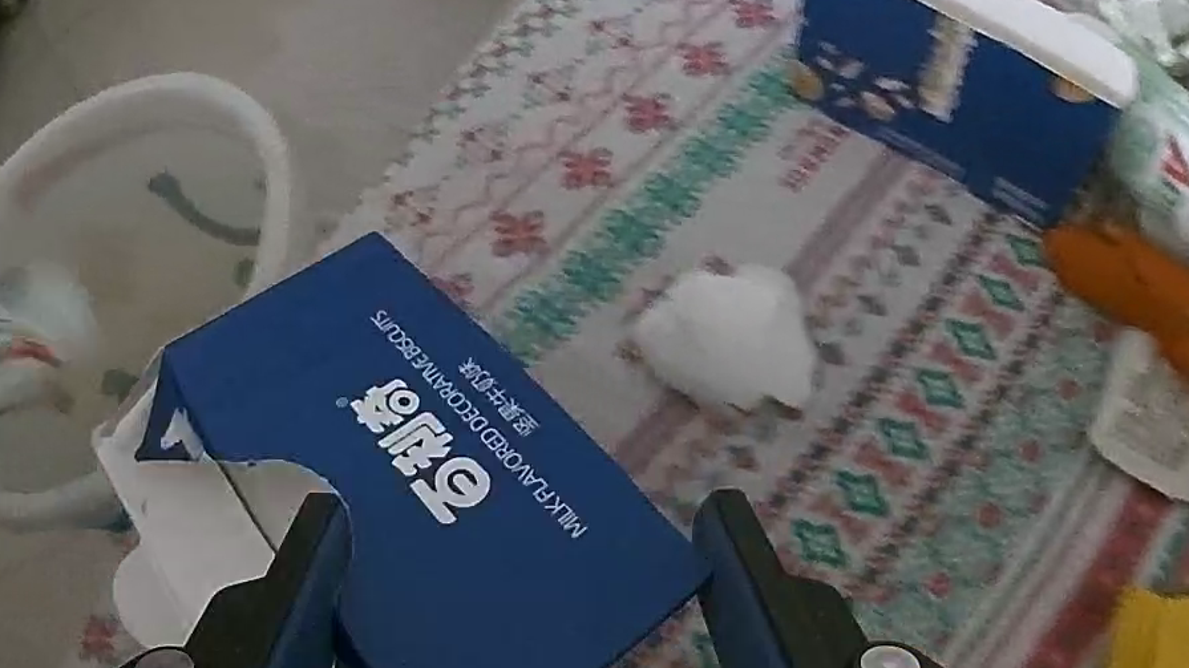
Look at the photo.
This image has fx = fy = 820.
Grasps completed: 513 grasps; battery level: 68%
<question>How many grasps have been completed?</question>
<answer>513 grasps have been completed.</answer>
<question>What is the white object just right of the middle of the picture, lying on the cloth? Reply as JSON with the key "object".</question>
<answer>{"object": "crumpled white tissue"}</answer>
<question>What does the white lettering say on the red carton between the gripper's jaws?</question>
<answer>The carton is blue, not red; its English text reads "Milk Flavored Decorative Biscuits".</answer>
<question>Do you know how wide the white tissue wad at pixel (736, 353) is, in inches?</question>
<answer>1.8</answer>
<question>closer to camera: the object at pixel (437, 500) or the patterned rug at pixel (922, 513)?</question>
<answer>object at pixel (437, 500)</answer>
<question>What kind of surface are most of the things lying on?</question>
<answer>They are lying on a patterned cloth with rows of red, green and white designs.</answer>
